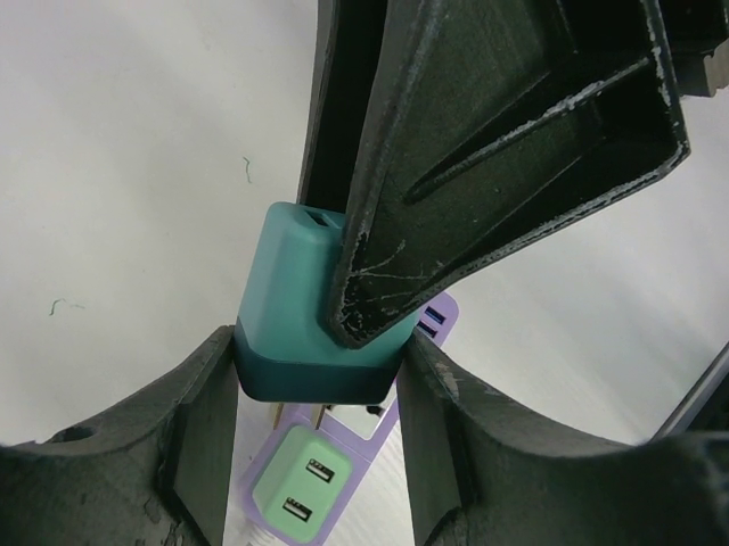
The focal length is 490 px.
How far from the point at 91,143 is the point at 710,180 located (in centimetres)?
45.0

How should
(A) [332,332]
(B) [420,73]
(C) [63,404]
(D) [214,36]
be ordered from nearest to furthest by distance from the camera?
1. (B) [420,73]
2. (A) [332,332]
3. (C) [63,404]
4. (D) [214,36]

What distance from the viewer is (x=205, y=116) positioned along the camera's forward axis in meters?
0.302

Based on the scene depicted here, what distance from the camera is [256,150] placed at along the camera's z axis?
1.006ft

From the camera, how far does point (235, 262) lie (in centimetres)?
29.0

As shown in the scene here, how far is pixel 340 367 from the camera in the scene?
12.0 cm

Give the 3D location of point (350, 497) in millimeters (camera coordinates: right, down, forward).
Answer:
(-8, 117, 255)

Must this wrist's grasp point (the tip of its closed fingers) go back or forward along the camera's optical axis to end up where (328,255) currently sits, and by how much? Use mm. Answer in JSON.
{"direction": "back", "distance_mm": 42}

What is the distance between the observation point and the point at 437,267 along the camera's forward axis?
110 millimetres

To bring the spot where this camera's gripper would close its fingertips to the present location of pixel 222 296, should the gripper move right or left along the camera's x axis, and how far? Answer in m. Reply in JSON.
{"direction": "left", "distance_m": 0.070}

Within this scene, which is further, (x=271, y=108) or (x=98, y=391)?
(x=271, y=108)

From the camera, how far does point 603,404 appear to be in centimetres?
33.9

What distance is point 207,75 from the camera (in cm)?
30.7

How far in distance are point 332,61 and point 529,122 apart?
0.049 meters

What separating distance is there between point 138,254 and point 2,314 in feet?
0.252

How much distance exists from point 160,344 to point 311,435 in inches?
4.41

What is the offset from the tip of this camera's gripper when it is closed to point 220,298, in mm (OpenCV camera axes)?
(-71, -4, 134)

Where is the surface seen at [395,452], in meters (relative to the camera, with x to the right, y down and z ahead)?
(0.018, 0.107, 0.295)

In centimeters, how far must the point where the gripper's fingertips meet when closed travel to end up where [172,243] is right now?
17.0

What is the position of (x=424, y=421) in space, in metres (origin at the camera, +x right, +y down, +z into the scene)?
(0.012, 0.030, 0.101)

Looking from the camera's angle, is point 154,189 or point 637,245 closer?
point 154,189

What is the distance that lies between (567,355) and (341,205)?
0.861 feet

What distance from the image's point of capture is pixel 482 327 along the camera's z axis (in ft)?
1.070

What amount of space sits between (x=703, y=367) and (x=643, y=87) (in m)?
0.349

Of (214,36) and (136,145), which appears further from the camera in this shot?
(214,36)

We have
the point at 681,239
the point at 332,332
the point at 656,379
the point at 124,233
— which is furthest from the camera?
the point at 681,239

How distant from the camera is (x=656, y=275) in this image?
37.2 centimetres
